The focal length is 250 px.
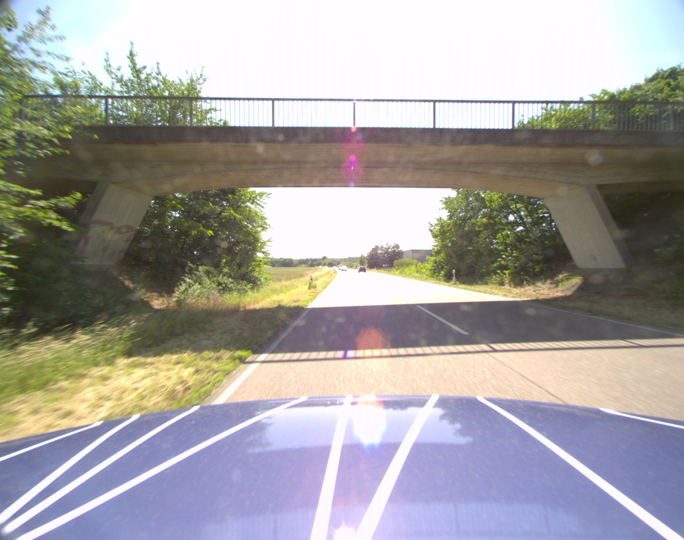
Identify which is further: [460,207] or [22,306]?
[460,207]

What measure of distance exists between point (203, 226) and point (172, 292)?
590cm

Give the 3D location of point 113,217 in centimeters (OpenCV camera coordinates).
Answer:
(-894, -204, 1028)

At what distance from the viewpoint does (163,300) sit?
10936 millimetres

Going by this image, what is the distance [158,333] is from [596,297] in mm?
13792

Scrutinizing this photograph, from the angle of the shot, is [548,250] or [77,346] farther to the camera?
[548,250]

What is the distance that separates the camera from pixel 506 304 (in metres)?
9.70

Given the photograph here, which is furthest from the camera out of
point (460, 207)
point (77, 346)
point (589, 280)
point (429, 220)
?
point (429, 220)

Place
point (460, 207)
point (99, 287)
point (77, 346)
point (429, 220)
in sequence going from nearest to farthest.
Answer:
point (77, 346)
point (99, 287)
point (460, 207)
point (429, 220)

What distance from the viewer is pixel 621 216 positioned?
40.7 ft

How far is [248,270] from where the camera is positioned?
50.4ft

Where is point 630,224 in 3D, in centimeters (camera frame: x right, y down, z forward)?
(1386, -218, 1177)

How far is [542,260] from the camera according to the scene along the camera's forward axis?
12684 millimetres

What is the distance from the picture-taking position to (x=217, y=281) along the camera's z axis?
43.1ft

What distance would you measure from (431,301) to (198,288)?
10862 mm

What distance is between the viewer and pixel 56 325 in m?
5.59

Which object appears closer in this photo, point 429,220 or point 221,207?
point 221,207

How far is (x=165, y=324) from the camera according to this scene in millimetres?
5668

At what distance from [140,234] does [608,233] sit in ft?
67.2

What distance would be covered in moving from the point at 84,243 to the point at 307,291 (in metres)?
9.76

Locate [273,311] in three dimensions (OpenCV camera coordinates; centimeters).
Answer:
(-255, 153, 960)

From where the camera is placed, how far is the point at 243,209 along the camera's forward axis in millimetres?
17518

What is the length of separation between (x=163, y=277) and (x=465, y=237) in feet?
68.4
